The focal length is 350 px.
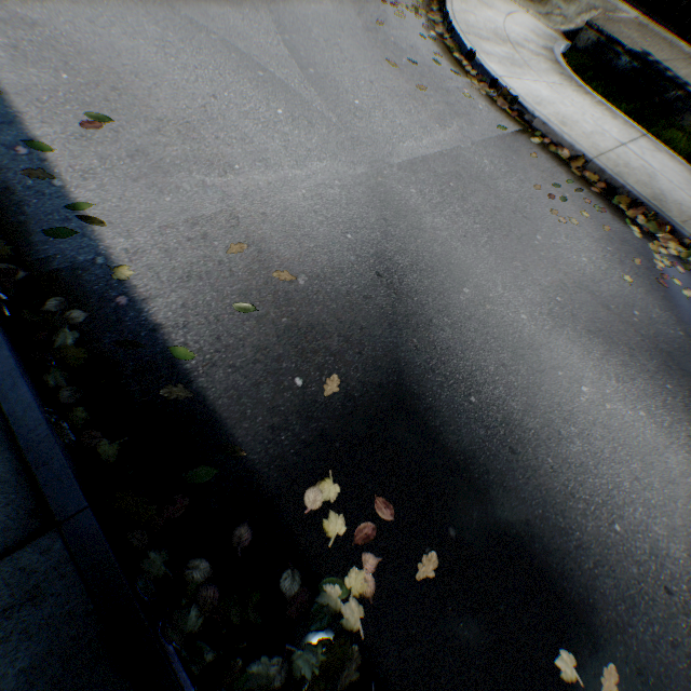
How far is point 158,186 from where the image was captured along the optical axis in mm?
3031

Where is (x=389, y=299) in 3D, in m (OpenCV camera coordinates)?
(0.40, -0.42, 3.15)

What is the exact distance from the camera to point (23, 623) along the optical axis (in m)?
1.43

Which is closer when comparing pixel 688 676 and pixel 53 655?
pixel 53 655

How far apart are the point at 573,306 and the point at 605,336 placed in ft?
1.48

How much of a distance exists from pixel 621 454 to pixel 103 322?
4.27m

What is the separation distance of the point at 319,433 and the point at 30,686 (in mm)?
1636

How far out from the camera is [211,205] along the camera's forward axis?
3.10 metres

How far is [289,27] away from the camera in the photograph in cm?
529

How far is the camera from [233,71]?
4.25 meters

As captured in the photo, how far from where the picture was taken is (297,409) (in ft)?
7.90

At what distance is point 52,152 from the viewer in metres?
2.88

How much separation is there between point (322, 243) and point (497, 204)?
2654 mm

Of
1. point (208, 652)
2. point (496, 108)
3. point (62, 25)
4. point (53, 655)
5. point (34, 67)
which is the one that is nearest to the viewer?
point (53, 655)

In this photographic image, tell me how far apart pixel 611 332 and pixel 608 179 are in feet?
10.9

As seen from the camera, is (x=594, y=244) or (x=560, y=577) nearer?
(x=560, y=577)

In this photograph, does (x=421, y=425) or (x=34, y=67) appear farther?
(x=34, y=67)

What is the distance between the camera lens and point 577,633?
221 cm

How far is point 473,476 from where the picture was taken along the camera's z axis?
8.32 ft

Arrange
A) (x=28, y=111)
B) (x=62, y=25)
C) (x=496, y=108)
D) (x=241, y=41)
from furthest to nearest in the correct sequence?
1. (x=496, y=108)
2. (x=241, y=41)
3. (x=62, y=25)
4. (x=28, y=111)

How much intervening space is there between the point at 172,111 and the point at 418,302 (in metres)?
3.21

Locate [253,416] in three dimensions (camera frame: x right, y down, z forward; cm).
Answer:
(-61, 47, 230)

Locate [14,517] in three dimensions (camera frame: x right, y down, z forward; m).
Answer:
(-1.51, 0.79, 1.58)
